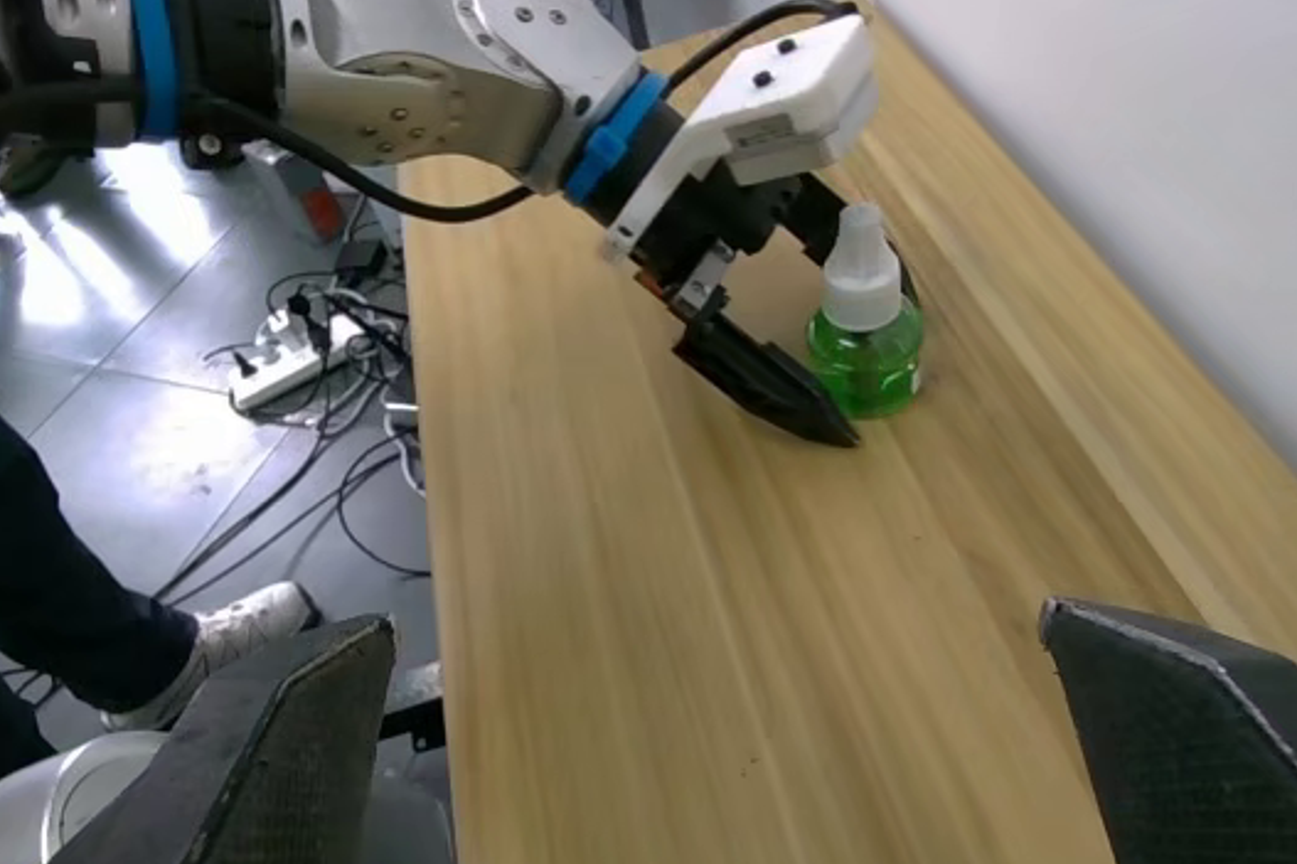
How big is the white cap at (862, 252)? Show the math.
Actual span ≈ 4.4 cm
Edges: (862, 205), (862, 331)
Span in pixels = 331 - 205 = 126 px
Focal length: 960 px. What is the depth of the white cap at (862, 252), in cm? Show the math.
Distance = focal length * actual span / span in pixels = 960 * 4.4 / 126 = 33.5 cm
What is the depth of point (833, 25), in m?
0.279
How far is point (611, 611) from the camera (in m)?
0.327
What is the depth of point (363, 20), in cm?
27.9
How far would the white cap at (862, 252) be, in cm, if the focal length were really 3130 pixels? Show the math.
Distance = focal length * actual span / span in pixels = 3130 * 4.4 / 126 = 109.3 cm
